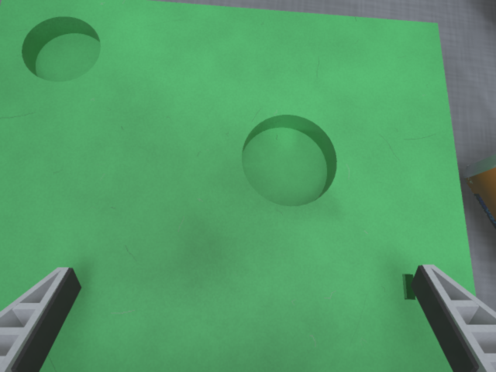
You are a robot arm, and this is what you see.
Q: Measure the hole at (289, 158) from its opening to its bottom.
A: roughly 1.3 cm
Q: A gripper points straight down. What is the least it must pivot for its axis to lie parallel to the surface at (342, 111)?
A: roughly 90°
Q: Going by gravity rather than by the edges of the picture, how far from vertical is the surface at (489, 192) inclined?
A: roughly 3°
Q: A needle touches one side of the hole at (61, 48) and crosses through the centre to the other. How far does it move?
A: roughly 3.2 cm
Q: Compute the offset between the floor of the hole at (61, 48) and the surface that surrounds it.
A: roughly 1.1 cm
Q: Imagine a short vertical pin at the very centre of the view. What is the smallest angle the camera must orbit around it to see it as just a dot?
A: roughly 15°
